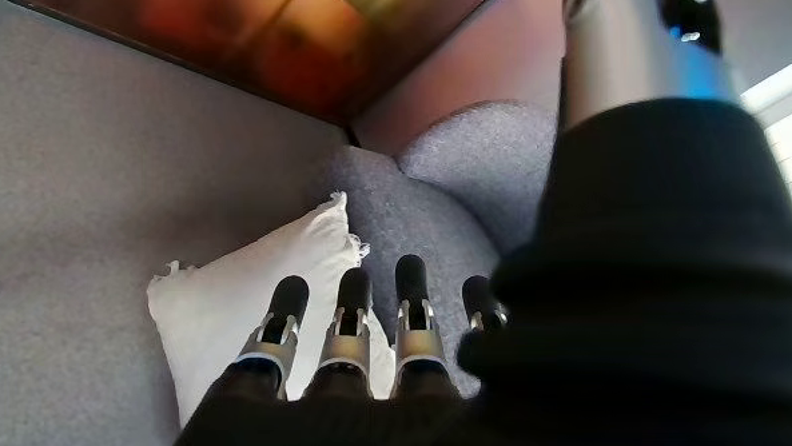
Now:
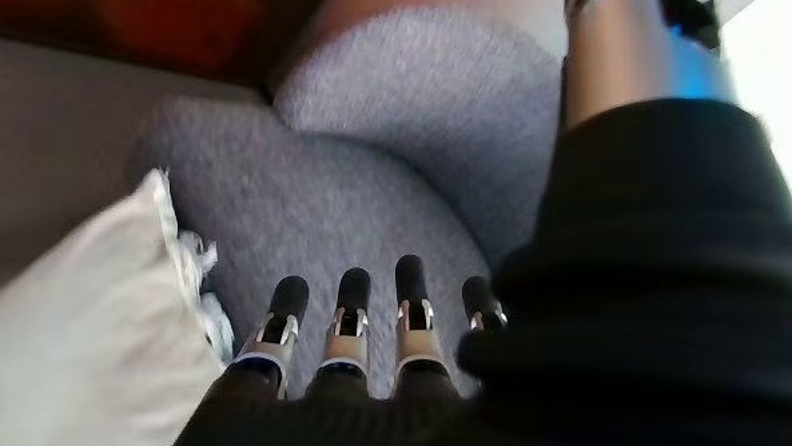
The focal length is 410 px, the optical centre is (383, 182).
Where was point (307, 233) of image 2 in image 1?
[421, 248]
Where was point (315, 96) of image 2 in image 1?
[426, 155]
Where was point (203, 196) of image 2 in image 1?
[364, 214]
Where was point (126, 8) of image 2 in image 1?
[277, 60]
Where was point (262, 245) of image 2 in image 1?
[398, 250]
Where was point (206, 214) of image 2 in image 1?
[365, 224]
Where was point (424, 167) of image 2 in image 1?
[482, 215]
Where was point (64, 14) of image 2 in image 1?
[237, 60]
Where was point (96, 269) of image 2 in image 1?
[317, 246]
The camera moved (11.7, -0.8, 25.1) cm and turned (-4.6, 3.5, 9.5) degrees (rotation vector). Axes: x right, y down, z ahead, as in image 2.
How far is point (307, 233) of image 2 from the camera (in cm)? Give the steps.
In image 1: (421, 248)
Lens distortion: small
With the camera's turn undone = (421, 248) rotated by (4.6, -3.5, -9.5) degrees = (403, 210)
Disparity in x = 403 − 307 = 96 px
Pixels from centre = 403 − 383 = 20 px
Depth = (focal length × move right − pixels from centre × move ahead) / disparity = (410 × 11.7 − 20 × 25.1) / 96 = (4797 − 502) / 96 = 4295 / 96 = 44.7 cm
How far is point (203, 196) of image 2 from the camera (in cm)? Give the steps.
In image 1: (364, 214)
Lens distortion: small
With the camera's turn undone = (364, 214) rotated by (4.6, -3.5, -9.5) degrees = (342, 186)
Disparity in x = 342 − 203 = 139 px
Pixels from centre = 342 − 383 = -41 px
Depth = (focal length × move right − pixels from centre × move ahead) / disparity = (410 × 11.7 − (-41) × 25.1) / 139 = (4797 − (-1029.1)) / 139 = 5826.1 / 139 = 41.9 cm
